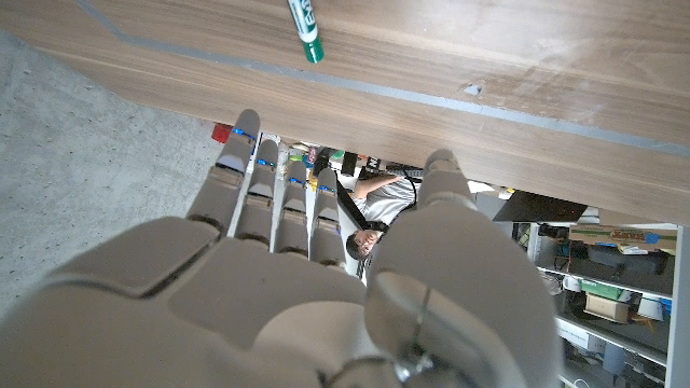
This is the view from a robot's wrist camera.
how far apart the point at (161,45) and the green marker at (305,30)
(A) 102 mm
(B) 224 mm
(B)

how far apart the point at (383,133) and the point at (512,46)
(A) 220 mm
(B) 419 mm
(A)

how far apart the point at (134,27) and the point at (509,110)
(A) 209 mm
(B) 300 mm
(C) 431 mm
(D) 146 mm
(C)

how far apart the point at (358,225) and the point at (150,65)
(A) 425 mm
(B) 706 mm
(B)

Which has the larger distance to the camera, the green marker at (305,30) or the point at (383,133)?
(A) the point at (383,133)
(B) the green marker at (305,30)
(A)

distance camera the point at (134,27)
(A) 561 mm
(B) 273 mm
(B)

